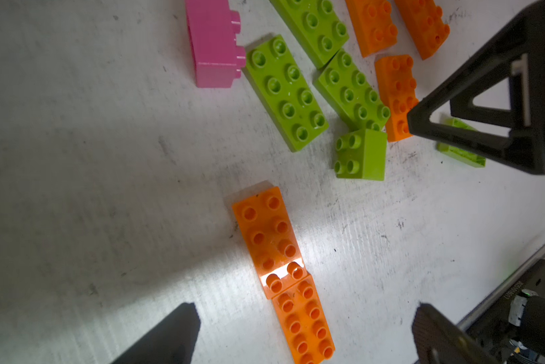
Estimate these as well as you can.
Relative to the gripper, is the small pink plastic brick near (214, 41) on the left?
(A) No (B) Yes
B
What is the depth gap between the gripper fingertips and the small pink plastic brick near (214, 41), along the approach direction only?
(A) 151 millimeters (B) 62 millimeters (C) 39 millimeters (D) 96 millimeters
B
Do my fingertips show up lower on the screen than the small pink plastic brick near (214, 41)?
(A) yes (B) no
A
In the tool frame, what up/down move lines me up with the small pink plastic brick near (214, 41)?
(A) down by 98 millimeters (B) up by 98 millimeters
B
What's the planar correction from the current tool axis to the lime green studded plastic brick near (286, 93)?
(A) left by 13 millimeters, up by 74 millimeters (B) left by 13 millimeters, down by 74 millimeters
A
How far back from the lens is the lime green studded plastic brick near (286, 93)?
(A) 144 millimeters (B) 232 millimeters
A
